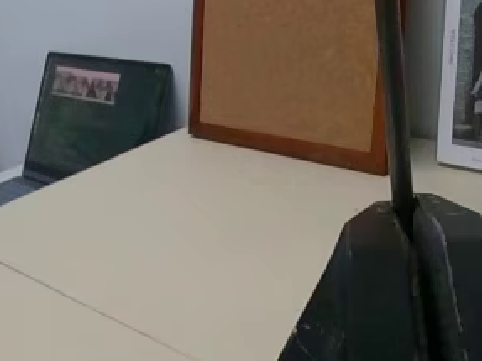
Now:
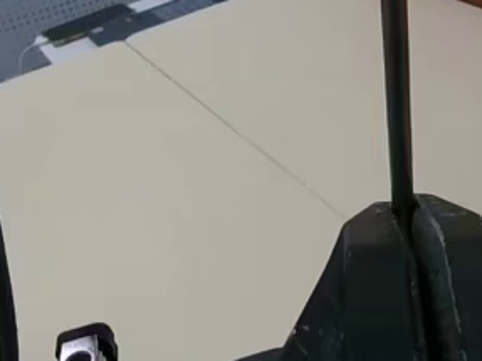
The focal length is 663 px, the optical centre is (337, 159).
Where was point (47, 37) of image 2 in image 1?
out of view
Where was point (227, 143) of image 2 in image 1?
[90, 325]
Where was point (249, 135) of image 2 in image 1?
[113, 312]
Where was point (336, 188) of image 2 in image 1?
[222, 352]
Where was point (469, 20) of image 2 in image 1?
[312, 176]
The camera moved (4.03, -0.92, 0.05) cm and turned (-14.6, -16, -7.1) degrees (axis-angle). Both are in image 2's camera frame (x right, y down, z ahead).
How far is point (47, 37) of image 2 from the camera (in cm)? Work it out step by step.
In image 1: out of view, so can't triangulate
Depth ≈ 115.1 cm
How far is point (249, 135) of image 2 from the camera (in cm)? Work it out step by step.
In image 1: (113, 312)
Lens distortion: small
Corrected for the turn = (113, 312) rotated by (14.6, 16, 7.1) degrees = (303, 121)
Shift in x = 303 - 249 = 54 px
Pixels from centre = 303 - 337 = -34 px
Depth = (focal length × move right - pixels from centre × move ahead) / shift = (663 × 4.03 - (-34) × 0.05) / 54 = (2671.89 - (-1.7)) / 54 = 2673.59 / 54 = 49.5 cm
